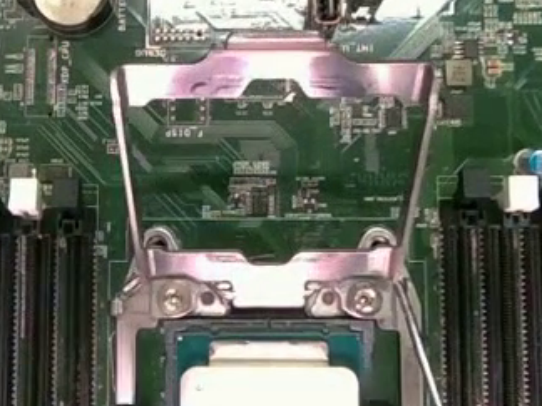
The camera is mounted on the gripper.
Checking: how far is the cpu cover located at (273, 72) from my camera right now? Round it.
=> That's 17 centimetres.
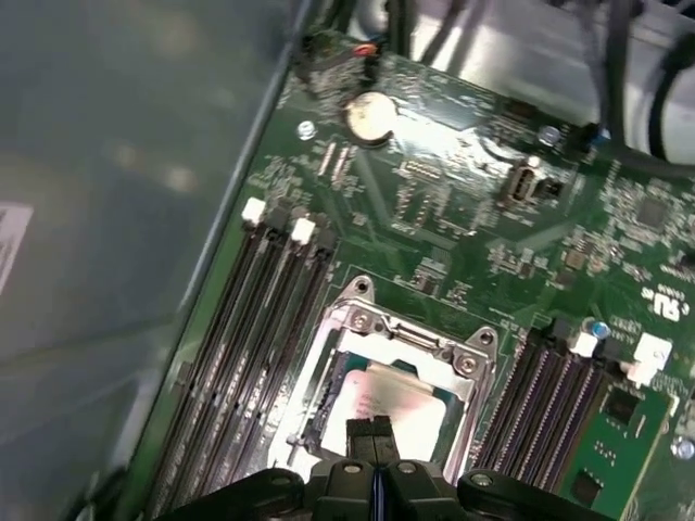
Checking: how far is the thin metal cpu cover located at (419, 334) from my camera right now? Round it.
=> That's 17 centimetres.
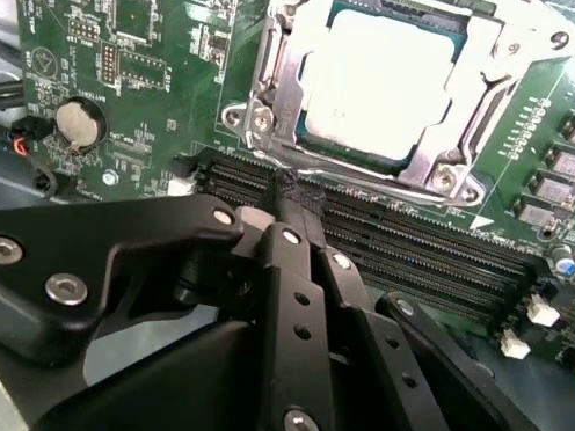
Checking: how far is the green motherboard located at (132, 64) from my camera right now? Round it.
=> That's 18 centimetres.
